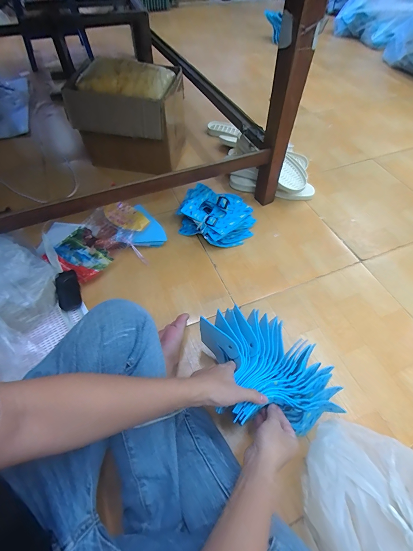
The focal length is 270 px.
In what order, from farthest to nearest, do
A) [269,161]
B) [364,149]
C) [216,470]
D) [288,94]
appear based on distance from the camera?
[364,149] → [269,161] → [288,94] → [216,470]

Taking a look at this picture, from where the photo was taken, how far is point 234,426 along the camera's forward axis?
55.3cm

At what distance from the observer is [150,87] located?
787 millimetres

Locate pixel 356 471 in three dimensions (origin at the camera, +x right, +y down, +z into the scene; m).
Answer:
(0.243, 0.316, 0.444)

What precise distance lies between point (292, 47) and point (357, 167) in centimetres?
60.6

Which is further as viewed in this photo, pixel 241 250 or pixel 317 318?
pixel 241 250

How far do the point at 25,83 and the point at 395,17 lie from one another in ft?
7.34

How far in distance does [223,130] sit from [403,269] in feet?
2.85

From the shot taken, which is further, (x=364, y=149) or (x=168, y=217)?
(x=364, y=149)

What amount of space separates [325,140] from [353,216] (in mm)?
447

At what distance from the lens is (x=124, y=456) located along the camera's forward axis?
1.376 feet

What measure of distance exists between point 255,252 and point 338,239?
0.27m

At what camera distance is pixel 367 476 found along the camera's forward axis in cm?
44.5

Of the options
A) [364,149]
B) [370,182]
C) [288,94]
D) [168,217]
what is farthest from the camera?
[364,149]

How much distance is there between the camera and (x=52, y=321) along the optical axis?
656 millimetres

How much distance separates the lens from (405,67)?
5.192ft

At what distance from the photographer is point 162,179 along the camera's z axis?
692mm

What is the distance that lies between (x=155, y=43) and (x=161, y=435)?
4.920ft

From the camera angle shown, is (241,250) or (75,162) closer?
(241,250)

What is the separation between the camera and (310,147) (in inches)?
43.11

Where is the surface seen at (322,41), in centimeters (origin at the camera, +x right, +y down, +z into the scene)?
(85.6, -173.2, 203.3)

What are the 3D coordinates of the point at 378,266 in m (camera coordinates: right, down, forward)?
(0.488, -0.026, 0.779)

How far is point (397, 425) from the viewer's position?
21.42 inches
